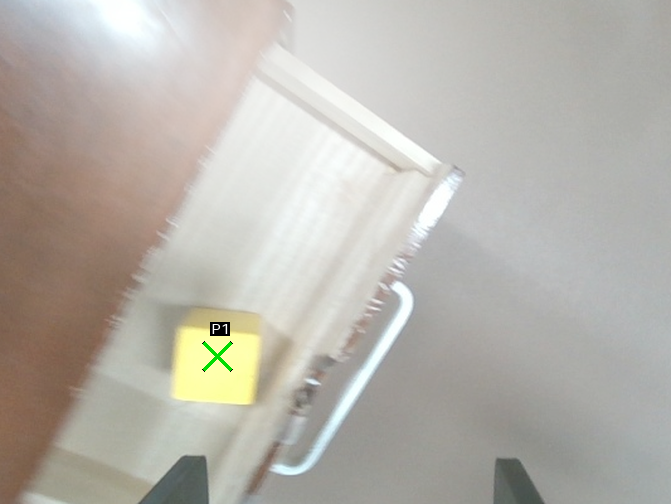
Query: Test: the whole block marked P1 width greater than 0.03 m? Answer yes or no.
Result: yes
